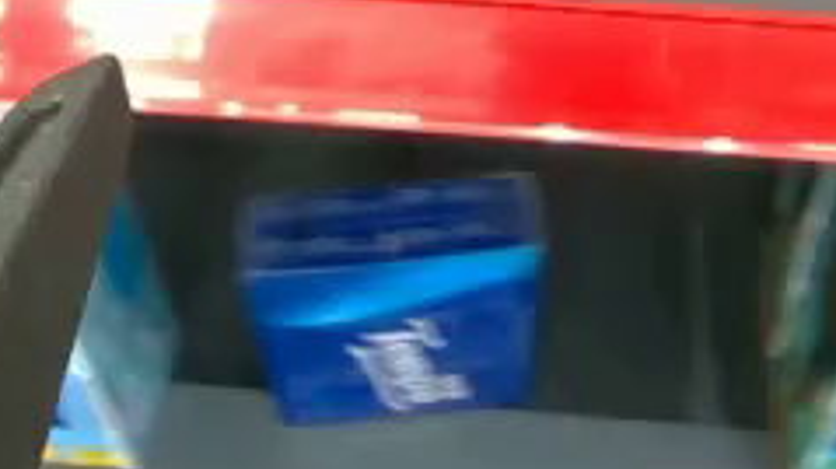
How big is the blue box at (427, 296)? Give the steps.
Real size ≈ 15.0 cm
Opposite edges: (249, 313), (538, 287)
Size in pixels = √((538 − 249)² + (313 − 287)²) = 290 px
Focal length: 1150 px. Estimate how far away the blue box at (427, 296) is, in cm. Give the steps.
Depth = focal length × real size ÷ size in pixels = 1150 × 15.0 ÷ 290 = 59.5 cm
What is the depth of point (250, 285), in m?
0.573
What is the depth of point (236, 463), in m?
0.666
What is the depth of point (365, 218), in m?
0.590
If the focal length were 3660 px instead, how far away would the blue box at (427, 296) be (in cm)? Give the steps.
Depth = focal length × real size ÷ size in pixels = 3660 × 15.0 ÷ 290 = 189.3 cm
